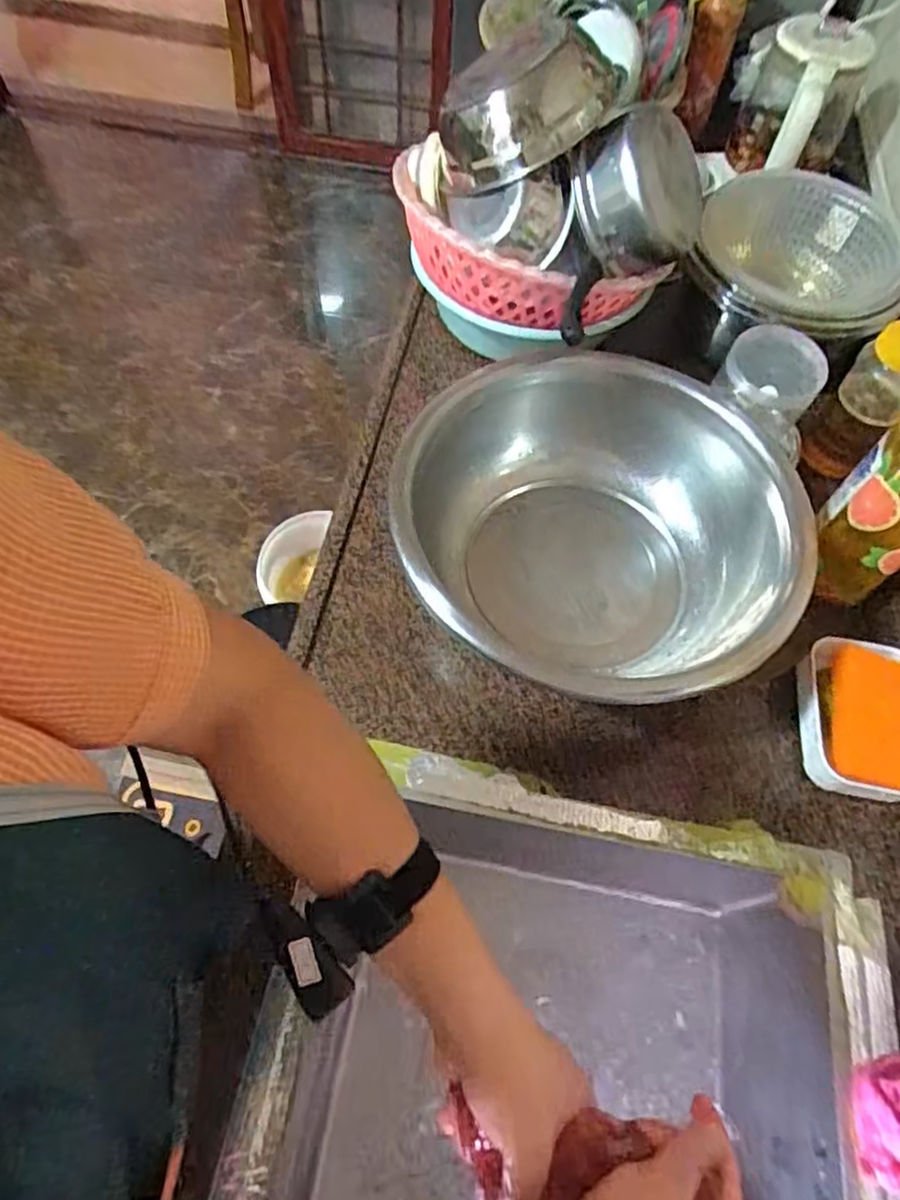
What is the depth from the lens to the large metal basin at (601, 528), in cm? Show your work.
Edge pixels: (390, 528), (817, 528)
True size across the line of sight ≈ 42.4 cm
Apparent size = 817 − 390 = 427 px
Focal length ≈ 690 px
Distance from the camera = focal length × true size ÷ apparent size = 690 × 42.4 ÷ 427 = 68.5 cm
